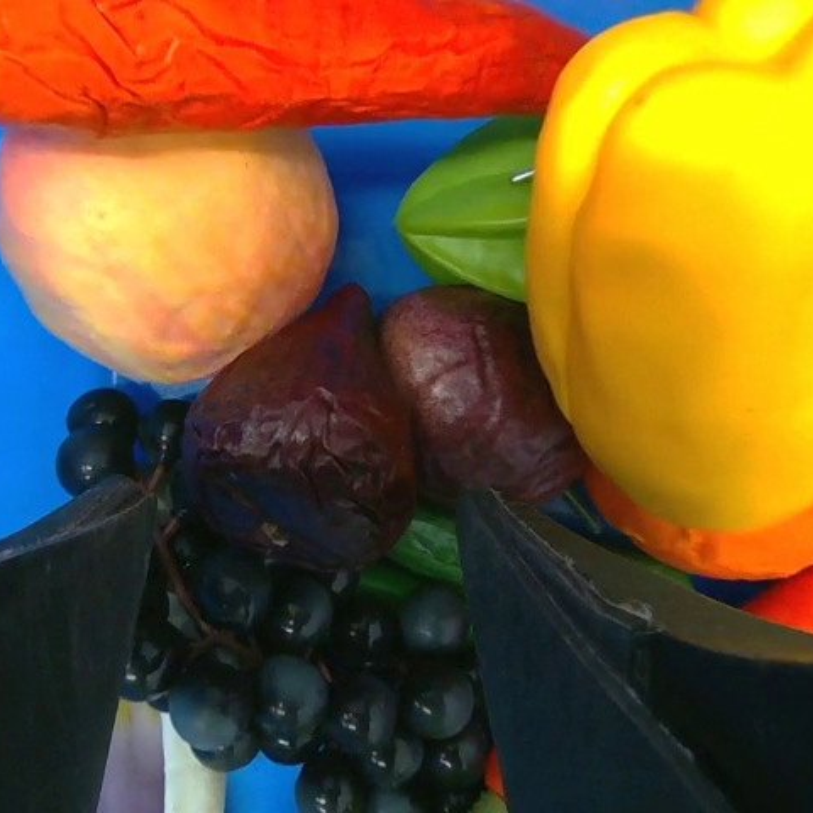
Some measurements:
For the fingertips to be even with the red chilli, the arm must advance 3.0 centimeters.
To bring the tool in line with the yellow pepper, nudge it right.
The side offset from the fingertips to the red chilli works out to 1.1 centimeters left.
